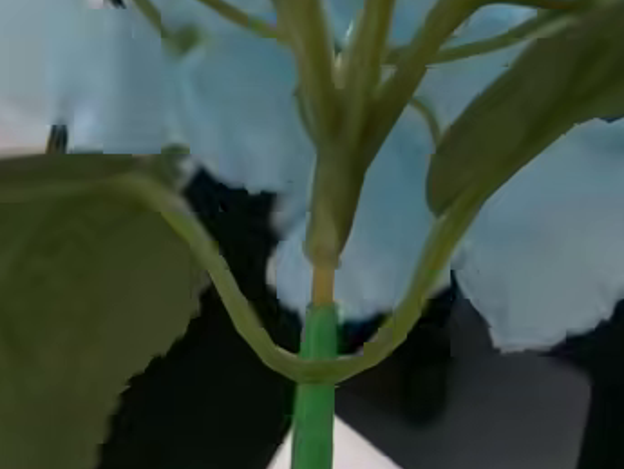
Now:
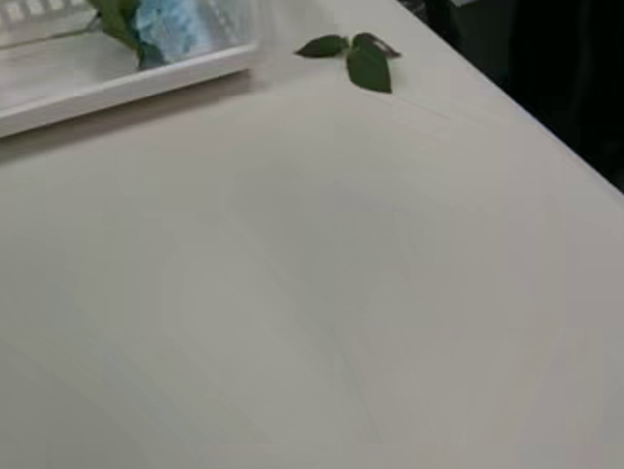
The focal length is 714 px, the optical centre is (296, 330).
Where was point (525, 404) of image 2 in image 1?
out of view
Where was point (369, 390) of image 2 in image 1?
out of view
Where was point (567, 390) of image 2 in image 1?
out of view
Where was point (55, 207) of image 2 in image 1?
out of view
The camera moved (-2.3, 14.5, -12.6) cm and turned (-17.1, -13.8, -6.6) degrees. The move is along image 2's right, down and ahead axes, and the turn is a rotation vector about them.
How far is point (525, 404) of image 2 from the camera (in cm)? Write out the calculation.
Match in image 1: out of view, so can't triangulate
Estimated depth ≈ 45.4 cm
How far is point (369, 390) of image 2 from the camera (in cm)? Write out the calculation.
Match in image 1: out of view, so can't triangulate
Estimated depth ≈ 47.5 cm
